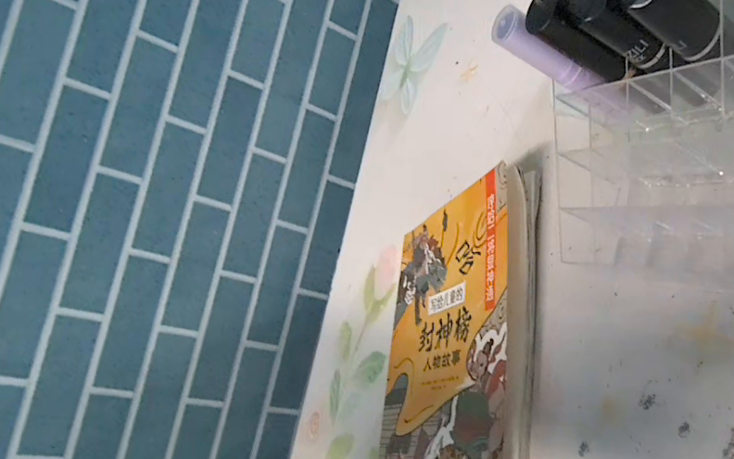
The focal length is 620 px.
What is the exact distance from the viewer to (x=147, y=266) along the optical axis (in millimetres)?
679

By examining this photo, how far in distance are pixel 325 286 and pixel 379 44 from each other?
27.4cm

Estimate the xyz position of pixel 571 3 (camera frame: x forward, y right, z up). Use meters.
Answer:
(0.239, 0.081, 0.084)

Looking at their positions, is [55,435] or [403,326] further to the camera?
[55,435]

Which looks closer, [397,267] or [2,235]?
[397,267]

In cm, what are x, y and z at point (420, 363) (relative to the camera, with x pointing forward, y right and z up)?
(45.6, 4.2, -9.2)

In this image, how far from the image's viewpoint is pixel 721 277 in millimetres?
256

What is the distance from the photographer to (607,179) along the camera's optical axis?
339mm

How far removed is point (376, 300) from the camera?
562mm

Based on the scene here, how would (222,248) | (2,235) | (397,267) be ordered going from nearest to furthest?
1. (397,267)
2. (2,235)
3. (222,248)

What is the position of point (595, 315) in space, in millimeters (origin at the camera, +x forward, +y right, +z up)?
(322, 125, -44)

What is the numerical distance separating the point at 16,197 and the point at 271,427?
0.309 meters

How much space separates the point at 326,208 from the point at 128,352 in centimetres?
23.5

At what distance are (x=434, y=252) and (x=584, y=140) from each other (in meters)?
0.152

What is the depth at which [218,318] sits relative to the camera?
0.705m

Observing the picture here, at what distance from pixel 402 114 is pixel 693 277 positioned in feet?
1.271

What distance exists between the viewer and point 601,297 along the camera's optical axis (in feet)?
1.056

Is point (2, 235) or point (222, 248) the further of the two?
point (222, 248)

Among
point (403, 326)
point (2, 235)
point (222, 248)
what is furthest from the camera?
point (222, 248)

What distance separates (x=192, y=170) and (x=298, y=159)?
107mm

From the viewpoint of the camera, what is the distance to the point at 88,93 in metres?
0.660

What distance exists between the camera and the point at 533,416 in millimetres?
347

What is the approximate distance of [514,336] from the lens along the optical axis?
1.179 feet
